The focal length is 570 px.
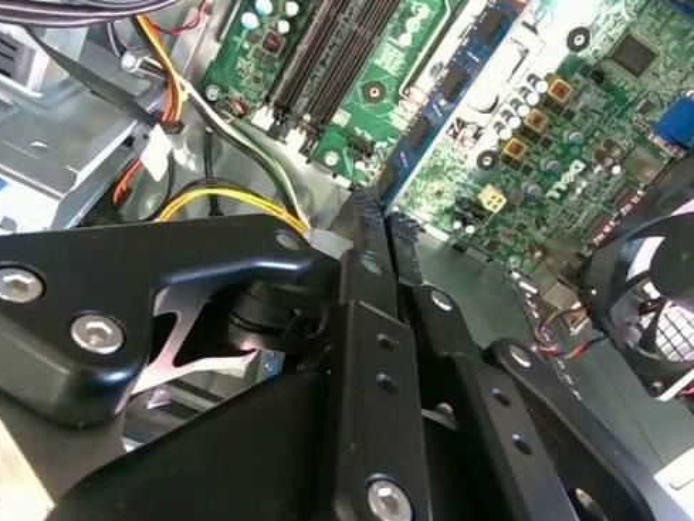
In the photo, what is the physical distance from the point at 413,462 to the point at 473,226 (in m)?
0.28

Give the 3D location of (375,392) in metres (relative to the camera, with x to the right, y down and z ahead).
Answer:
(0.004, 0.019, 0.080)

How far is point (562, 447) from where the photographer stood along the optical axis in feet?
0.34

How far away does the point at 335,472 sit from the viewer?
0.06 meters

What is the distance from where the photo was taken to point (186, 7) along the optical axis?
28.1 centimetres

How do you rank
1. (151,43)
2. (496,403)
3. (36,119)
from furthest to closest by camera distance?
1. (151,43)
2. (36,119)
3. (496,403)

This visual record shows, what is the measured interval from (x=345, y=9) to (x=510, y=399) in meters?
0.23

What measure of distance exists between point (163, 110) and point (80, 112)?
6.4 cm

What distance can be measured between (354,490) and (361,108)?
0.26 m

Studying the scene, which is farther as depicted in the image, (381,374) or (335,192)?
(335,192)

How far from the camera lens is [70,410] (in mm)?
68

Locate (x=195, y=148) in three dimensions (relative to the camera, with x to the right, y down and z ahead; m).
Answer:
(-0.087, -0.064, 0.321)

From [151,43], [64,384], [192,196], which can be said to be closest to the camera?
[64,384]

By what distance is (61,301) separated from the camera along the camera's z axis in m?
0.07

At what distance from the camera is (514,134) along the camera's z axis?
310 mm

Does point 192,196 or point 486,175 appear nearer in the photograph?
point 192,196

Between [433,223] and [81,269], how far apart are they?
0.900 feet

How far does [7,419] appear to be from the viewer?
67mm

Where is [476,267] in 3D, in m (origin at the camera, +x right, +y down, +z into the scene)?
(0.080, 0.005, 0.355)

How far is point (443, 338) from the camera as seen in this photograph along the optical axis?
112 mm

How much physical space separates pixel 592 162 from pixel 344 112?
14.3 centimetres

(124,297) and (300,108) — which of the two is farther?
(300,108)

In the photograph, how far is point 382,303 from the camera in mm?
112
